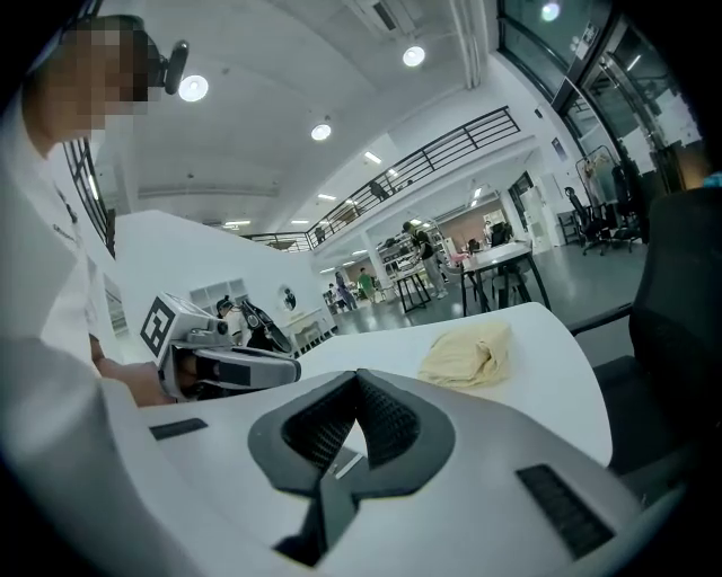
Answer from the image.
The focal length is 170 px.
how far away is the pants near x=465, y=352 from the spot at pixel x=285, y=257
Measure in m.
4.28

how far away is the spot at pixel x=483, y=159 from the spot at pixel x=329, y=353
Measure in m.
5.11

how far away is the spot at pixel x=385, y=274 from the spot at pixel x=318, y=251
Measure in m.
2.72

how far away is the spot at pixel x=216, y=344 from the spot at pixel x=225, y=243
Measure in m.
3.68

